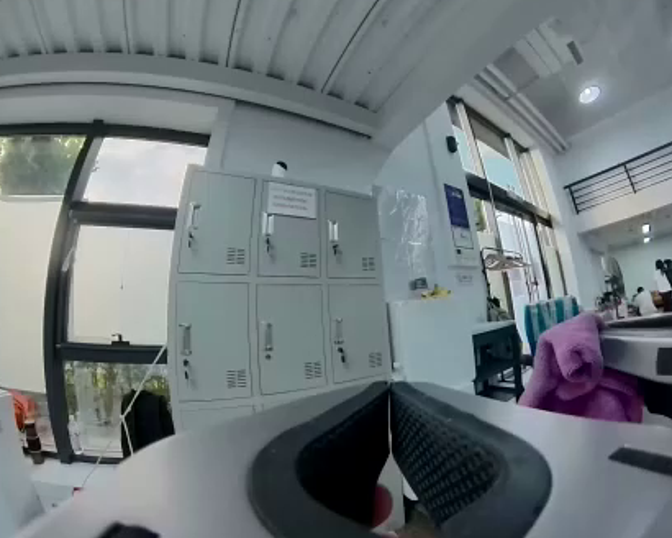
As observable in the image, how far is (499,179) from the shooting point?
3.447 m

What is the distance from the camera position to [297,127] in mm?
1719

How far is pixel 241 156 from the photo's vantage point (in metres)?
1.507

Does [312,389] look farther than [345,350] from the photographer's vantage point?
No

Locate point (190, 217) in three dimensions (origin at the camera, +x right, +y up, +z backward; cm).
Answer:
(-56.1, 19.3, -90.5)

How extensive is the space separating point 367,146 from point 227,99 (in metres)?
1.144

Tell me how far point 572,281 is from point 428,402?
5.975 m

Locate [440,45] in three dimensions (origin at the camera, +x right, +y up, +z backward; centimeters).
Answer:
(60.8, 146.3, -116.6)

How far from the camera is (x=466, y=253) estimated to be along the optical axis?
2144 mm

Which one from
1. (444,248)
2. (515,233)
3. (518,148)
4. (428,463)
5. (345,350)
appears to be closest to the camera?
(428,463)

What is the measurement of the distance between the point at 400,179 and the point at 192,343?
6.243 ft

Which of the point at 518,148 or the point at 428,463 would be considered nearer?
the point at 428,463

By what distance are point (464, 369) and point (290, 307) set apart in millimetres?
964

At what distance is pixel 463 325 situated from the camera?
123.0 cm

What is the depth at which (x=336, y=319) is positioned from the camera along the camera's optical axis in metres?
1.049

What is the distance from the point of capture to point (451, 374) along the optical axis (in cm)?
112.5

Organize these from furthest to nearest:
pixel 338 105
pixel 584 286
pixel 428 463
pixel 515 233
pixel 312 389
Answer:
pixel 584 286
pixel 515 233
pixel 338 105
pixel 312 389
pixel 428 463

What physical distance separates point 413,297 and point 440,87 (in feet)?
4.649

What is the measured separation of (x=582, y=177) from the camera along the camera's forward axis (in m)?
4.036

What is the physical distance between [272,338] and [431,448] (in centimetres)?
92.7

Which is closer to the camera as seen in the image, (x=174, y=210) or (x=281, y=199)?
(x=281, y=199)

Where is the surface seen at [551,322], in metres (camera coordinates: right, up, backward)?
(1.424, -0.377, -1.259)

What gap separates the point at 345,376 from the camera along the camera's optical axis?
1005mm
